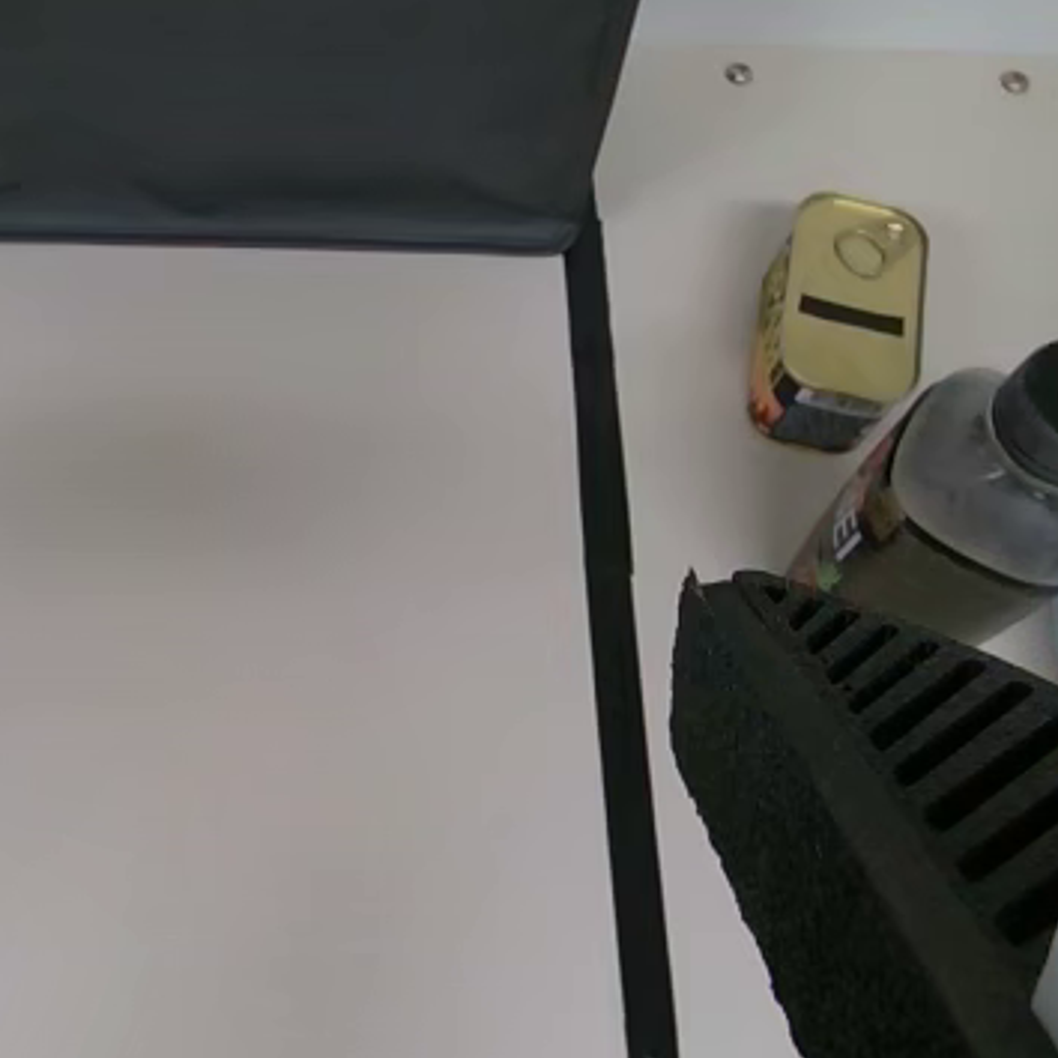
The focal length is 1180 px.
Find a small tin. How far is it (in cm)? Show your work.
Position in the image: (844, 294)
Endpoints: (826, 450), (855, 197)
Apparent size = sqrt((855 - 826)^2 + (450 - 197)^2) = 255 px
True size ≈ 10.7 cm
Depth = focal length * true size / apparent size = 1180 * 10.7 / 255 = 49.5 cm
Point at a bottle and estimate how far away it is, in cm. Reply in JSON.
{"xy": [975, 512], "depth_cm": 34.2}
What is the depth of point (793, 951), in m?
0.087
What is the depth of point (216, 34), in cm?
43.4
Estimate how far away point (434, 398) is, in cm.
50.4
